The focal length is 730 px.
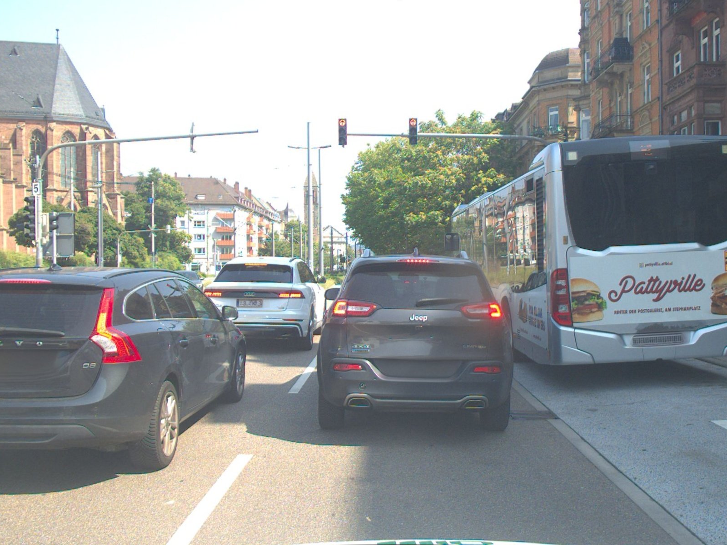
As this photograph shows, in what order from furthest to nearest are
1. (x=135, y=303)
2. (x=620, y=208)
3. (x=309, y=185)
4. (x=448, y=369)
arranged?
(x=309, y=185) > (x=620, y=208) > (x=448, y=369) > (x=135, y=303)

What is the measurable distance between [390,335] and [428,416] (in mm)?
1191

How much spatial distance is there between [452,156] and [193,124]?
140 feet

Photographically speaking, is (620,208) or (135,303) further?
(620,208)

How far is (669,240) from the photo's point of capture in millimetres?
8685

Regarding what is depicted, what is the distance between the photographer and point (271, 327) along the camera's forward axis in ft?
41.8

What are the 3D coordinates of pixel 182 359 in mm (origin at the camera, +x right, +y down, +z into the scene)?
(-1356, 619, 5578)

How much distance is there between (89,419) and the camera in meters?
4.96

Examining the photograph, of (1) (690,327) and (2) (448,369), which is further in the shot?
(1) (690,327)

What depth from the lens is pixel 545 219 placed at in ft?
30.1

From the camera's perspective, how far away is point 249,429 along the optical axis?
6905mm

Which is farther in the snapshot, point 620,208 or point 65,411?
point 620,208

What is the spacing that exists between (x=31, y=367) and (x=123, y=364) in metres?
0.60

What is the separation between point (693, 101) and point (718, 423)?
2458 cm

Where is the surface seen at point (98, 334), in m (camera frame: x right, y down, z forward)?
(-1.79, 0.40, 5.07)

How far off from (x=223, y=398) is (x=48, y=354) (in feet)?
11.0

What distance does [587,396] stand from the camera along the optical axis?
8.59 meters

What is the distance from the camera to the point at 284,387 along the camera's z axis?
940cm

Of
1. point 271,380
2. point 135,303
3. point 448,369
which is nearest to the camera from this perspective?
point 135,303

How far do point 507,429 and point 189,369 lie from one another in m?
3.00

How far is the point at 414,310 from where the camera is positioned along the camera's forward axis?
20.7 feet

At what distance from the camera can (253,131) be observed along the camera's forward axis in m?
23.4

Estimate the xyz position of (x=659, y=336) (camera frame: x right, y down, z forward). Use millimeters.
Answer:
(3575, 738, 8738)
